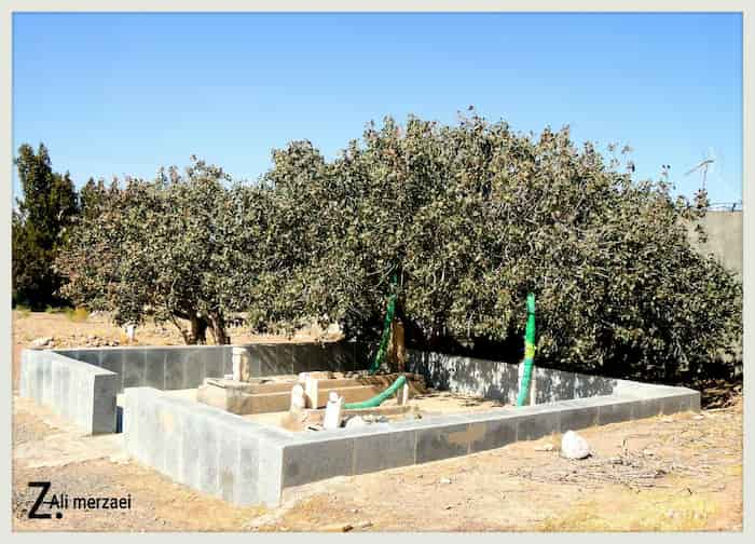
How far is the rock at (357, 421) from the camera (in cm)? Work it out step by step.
Endpoints: (344, 425), (367, 422)
Actual span ≈ 33.5 cm
Apparent span = √((367 − 344)² + (425 − 422)²) = 23 px
Focal length ≈ 740 px
Depth = focal length × actual span ÷ apparent span = 740 × 33.5 ÷ 23 = 1077.8 cm
